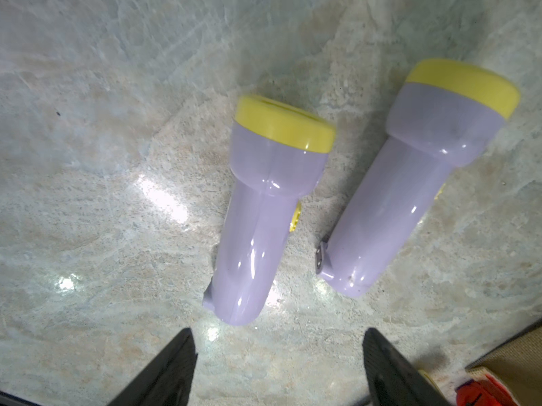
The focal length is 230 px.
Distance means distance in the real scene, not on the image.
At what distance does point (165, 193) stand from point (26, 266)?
10.4cm

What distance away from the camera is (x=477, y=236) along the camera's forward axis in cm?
16.8

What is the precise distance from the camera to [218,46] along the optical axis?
0.112m

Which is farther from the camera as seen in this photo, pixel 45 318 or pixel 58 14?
pixel 45 318

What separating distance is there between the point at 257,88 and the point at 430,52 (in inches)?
3.67

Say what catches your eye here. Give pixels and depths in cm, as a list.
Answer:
- desk (62, 176): 13.1 cm

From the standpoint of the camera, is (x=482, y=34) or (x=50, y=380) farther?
(x=50, y=380)

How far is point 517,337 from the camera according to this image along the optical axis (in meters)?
0.224

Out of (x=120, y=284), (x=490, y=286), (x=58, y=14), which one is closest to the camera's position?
(x=58, y=14)

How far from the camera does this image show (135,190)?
136 mm

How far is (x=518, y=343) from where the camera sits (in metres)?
0.218

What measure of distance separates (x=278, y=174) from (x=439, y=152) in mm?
73

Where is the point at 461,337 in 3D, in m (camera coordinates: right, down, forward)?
(0.188, 0.124, 0.216)

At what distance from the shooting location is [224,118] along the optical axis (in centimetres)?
12.5

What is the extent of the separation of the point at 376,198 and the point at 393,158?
0.020 m

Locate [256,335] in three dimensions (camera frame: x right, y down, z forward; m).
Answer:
(-0.012, 0.105, 0.191)

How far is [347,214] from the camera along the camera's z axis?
0.440 feet

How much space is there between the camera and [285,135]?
3.45 inches
